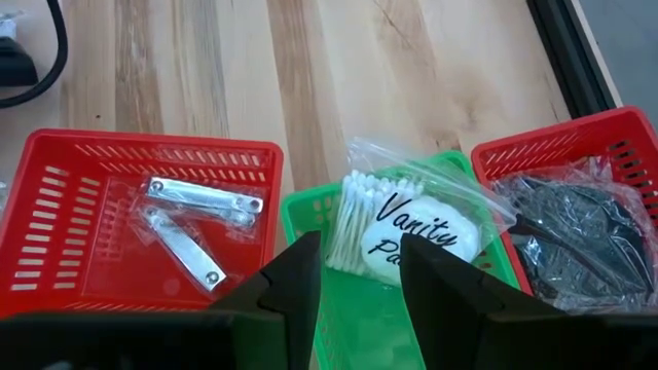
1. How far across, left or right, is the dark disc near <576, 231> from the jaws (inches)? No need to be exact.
Right: 6in
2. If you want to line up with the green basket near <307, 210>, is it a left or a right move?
Left
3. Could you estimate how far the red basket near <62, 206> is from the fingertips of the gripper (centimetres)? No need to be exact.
About 21cm
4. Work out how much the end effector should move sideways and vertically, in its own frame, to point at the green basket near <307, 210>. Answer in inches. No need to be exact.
Left: 1in; down: 1in
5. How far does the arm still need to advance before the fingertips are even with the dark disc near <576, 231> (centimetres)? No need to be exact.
About 9cm
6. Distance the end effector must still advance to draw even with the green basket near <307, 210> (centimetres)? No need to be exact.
About 8cm
